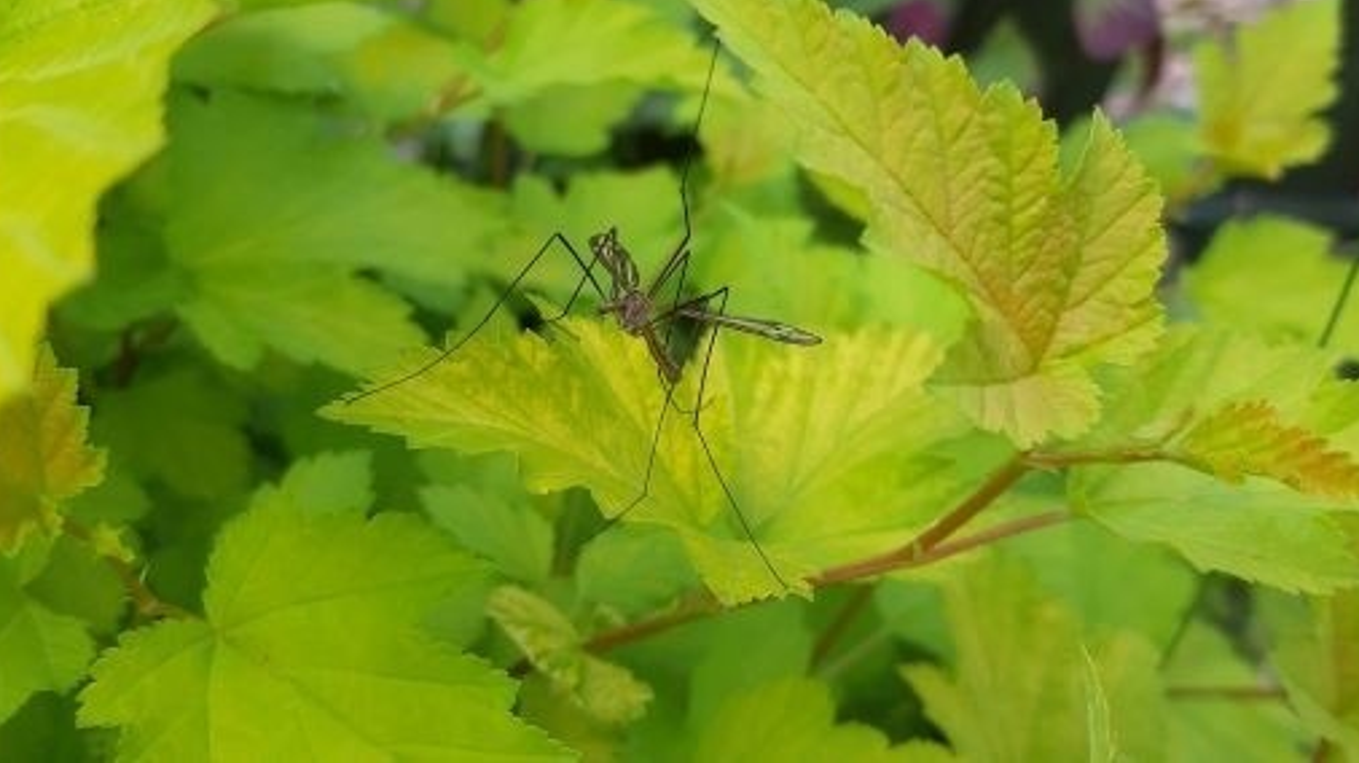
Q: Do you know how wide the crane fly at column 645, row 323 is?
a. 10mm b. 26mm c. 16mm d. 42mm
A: d
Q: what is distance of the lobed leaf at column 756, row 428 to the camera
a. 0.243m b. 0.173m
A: a
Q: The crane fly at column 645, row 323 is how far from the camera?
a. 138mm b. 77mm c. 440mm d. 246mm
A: d
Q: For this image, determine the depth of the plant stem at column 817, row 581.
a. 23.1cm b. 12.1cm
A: a
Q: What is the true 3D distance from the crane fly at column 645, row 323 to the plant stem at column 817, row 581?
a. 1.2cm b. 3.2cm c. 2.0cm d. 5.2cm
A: b
